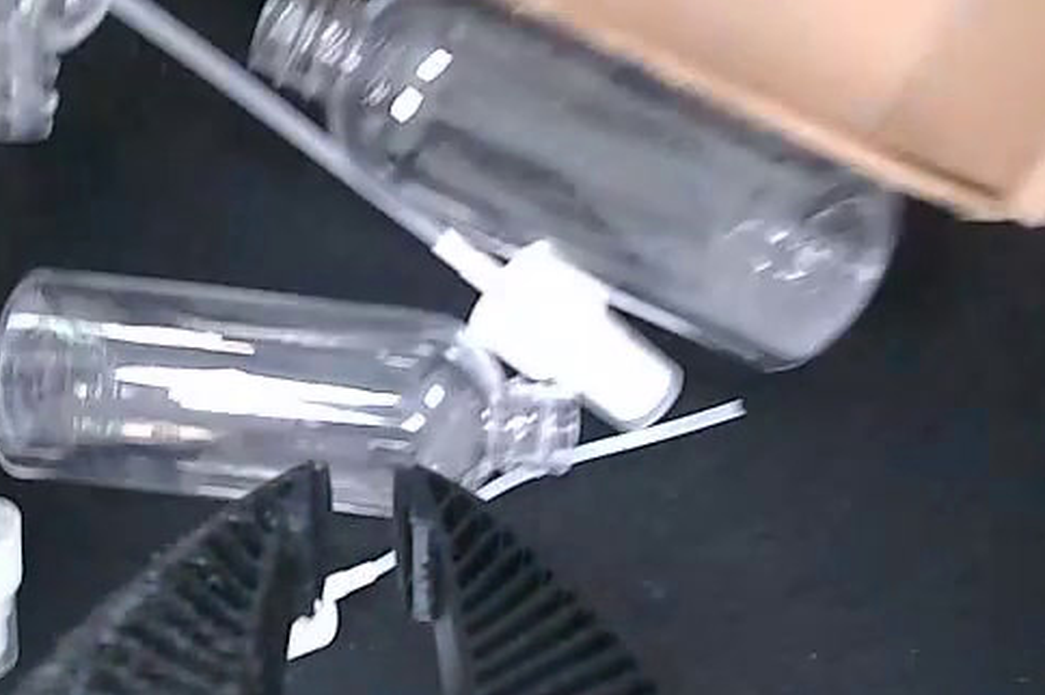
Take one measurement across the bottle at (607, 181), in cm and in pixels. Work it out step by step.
Actual size ≈ 13.3 cm
Opposite edges: (261, 13), (865, 306)
Size in the image = √((865 − 261)² + (306 − 13)²) = 671 px
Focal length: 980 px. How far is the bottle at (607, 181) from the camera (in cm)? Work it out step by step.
Depth = focal length × actual size / size in the image = 980 × 13.3 / 671 = 19.4 cm
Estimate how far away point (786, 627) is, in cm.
24.1
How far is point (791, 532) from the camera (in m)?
0.23
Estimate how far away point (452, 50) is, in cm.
18.8
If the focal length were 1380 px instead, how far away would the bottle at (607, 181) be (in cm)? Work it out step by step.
Depth = focal length × actual size / size in the image = 1380 × 13.3 / 671 = 27.4 cm
